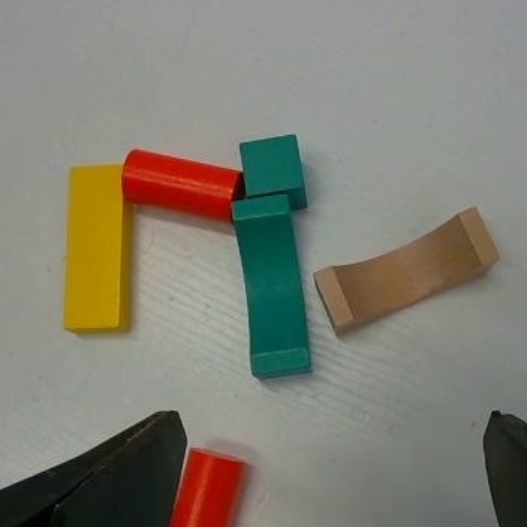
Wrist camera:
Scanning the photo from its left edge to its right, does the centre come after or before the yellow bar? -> after
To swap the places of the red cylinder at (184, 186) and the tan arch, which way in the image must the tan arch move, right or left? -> left
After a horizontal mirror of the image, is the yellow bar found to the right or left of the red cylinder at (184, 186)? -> right
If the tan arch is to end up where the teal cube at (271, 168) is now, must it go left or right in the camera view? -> left
